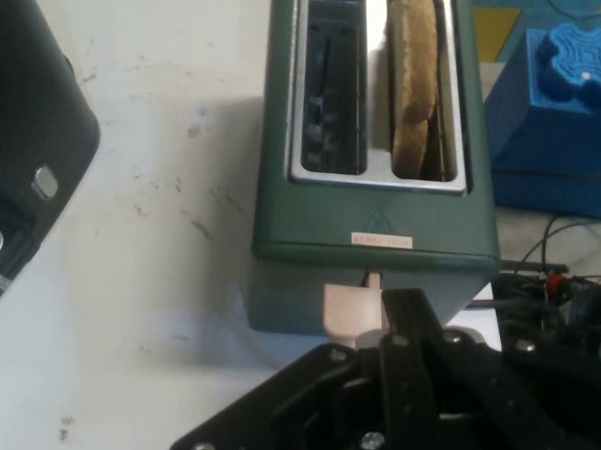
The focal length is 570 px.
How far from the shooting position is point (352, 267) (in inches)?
11.16

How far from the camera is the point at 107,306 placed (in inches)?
16.37

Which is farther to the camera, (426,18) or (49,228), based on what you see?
(49,228)

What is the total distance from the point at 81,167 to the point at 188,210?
0.088 m

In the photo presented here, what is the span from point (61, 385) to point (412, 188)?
10.61 inches

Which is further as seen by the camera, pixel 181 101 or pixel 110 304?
pixel 181 101

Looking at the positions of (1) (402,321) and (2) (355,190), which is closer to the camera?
(1) (402,321)

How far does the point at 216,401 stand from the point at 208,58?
29.9 cm

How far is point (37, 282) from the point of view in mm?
420

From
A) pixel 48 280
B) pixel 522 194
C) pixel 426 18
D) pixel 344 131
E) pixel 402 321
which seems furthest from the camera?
pixel 522 194

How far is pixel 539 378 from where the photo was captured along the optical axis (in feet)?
0.436

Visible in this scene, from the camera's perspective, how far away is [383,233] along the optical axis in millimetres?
282

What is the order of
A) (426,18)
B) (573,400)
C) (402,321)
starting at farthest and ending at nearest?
(426,18) → (402,321) → (573,400)

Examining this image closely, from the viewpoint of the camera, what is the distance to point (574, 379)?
0.416 ft

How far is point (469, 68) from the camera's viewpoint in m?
0.332

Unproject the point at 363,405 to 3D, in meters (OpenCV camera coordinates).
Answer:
(0.015, 0.042, 0.135)

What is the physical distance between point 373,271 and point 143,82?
0.314 meters

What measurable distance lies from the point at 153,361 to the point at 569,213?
93.8cm

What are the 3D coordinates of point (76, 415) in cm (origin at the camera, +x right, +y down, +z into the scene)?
(-14.7, 12.6, 38.3)

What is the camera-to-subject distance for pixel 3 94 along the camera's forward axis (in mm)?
339

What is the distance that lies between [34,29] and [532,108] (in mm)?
714

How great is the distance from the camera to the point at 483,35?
1167mm

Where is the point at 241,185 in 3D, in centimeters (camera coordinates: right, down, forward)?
(-4.8, -3.2, 46.7)
